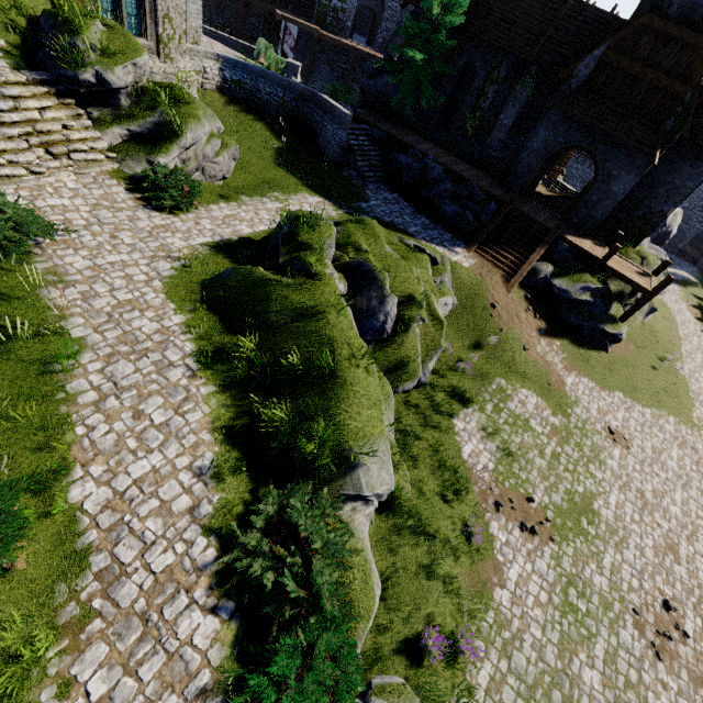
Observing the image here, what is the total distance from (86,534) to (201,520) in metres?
1.72

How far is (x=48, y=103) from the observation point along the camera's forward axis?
11.0 meters

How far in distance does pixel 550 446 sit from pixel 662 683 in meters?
7.05

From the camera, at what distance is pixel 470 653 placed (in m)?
8.32

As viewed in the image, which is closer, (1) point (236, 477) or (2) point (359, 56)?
(1) point (236, 477)

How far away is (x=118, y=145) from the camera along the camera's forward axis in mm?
12203

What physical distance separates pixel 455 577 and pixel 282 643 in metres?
5.63

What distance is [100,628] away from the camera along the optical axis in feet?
17.1

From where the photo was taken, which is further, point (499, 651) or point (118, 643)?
point (499, 651)

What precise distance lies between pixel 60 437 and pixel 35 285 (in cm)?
427

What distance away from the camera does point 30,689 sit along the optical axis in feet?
15.2

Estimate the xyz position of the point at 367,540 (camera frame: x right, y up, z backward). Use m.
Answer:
(0.36, -4.25, -7.89)

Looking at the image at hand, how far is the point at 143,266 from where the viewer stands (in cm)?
977

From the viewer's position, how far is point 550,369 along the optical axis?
58.7ft

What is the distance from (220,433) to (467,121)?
2721cm

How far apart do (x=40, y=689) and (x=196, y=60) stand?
83.1 feet

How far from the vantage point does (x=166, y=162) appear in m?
12.5

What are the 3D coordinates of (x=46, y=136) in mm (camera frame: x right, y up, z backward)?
(-9227, 6501, -10641)

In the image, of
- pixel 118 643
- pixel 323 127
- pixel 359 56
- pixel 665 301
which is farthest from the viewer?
pixel 359 56

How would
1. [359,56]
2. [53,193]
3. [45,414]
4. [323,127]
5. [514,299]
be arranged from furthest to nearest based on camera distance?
[359,56], [323,127], [514,299], [53,193], [45,414]

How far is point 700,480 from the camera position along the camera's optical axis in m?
16.0

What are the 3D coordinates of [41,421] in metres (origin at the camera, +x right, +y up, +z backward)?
(-5.35, -1.20, -6.06)

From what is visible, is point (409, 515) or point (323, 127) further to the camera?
point (323, 127)
